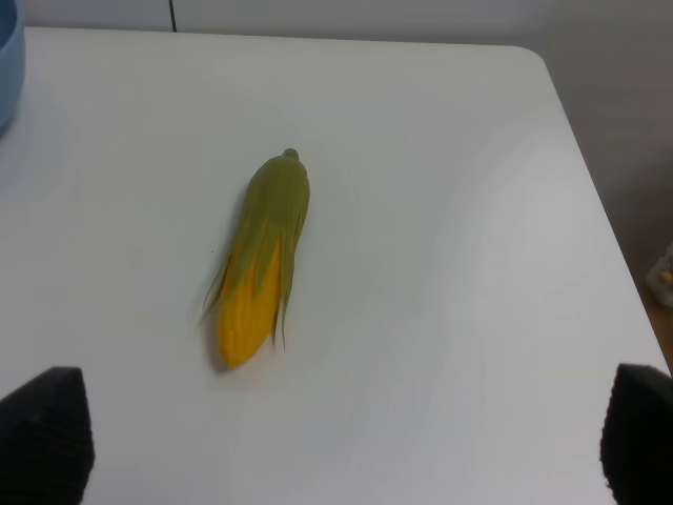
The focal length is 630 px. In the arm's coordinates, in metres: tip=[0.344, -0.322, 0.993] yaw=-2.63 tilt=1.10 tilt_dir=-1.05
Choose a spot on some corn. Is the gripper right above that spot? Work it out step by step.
Corn: pixel (258, 259)
Going straight down, the gripper lands: below the image
Gap right in the image ≈ -0.059 m
Gap up in the image ≈ 0.222 m
Image right, in the arm's axes = (cos(yaw), sin(yaw)) = (cos(-2.63), sin(-2.63)) = (-0.872, -0.490)
Image up, in the arm's axes = (-sin(yaw), cos(yaw)) = (0.490, -0.872)
Move = gap right · image right + gap up · image up = -0.059 · (-0.872, -0.490) + 0.222 · (0.490, -0.872) = (0.160, -0.165) m
Target = tip + move = (0.344, -0.322) + (0.160, -0.165) = (0.504, -0.487) m
Distance to move = √(0.160² + (-0.165)²) = 0.230 m
Lined up (within 0.02 m)? 0.230 ≥ 0.02, so no
